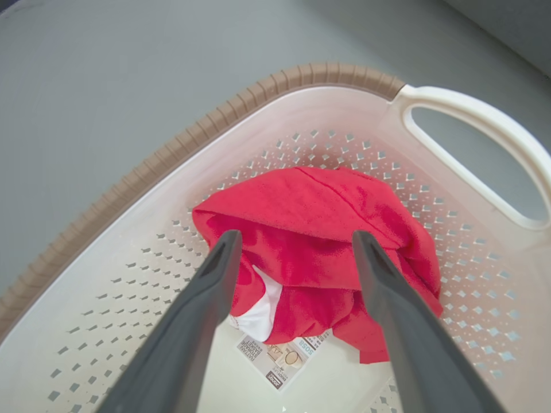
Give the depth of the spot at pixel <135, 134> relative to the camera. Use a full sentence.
Along the camera's viewing axis, the spot at pixel <135, 134> is 352mm out.

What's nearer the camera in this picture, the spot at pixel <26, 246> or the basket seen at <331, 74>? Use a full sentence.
Between the basket seen at <331, 74> and the spot at pixel <26, 246>, the nearer to the camera turns out to be the basket seen at <331, 74>.

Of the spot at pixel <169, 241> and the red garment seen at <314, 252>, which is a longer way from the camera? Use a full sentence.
Of the spot at pixel <169, 241> and the red garment seen at <314, 252>, the more distant from the viewpoint is the spot at pixel <169, 241>.

